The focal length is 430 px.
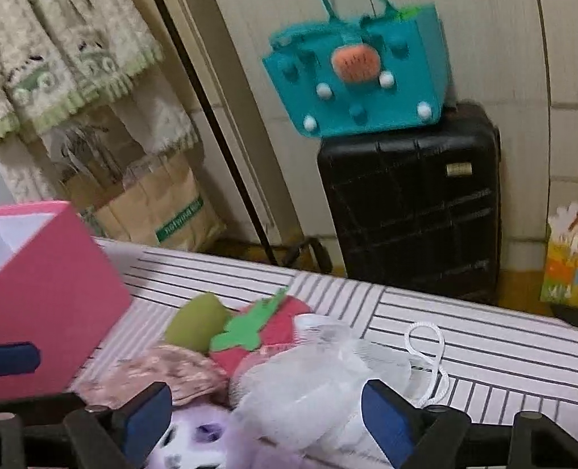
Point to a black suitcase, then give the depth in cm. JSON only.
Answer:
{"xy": [411, 202], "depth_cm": 77.4}

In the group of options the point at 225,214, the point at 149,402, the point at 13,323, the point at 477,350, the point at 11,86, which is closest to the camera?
the point at 149,402

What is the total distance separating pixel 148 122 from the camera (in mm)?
1175

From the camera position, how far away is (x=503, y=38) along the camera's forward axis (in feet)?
2.312

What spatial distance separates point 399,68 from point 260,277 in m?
0.516

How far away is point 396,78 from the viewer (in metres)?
0.677

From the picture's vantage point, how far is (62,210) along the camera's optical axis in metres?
0.283

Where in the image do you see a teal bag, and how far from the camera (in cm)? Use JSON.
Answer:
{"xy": [360, 71], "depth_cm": 66.8}

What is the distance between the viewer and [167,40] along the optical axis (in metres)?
1.077

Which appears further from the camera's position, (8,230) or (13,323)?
(8,230)

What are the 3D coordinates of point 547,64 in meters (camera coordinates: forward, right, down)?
(0.697, 0.524, -0.365)

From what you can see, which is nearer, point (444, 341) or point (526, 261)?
point (444, 341)

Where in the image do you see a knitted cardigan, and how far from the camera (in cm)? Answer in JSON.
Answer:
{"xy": [38, 37], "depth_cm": 80.0}

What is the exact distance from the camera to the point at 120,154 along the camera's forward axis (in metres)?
1.399

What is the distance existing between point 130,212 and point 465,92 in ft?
2.907

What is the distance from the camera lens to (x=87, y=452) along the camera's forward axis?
6.8 cm

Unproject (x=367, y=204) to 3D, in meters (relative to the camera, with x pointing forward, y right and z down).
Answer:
(0.813, 0.152, -0.060)

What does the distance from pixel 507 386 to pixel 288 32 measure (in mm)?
549

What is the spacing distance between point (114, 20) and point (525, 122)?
1.002 meters

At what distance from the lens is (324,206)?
3.756 feet
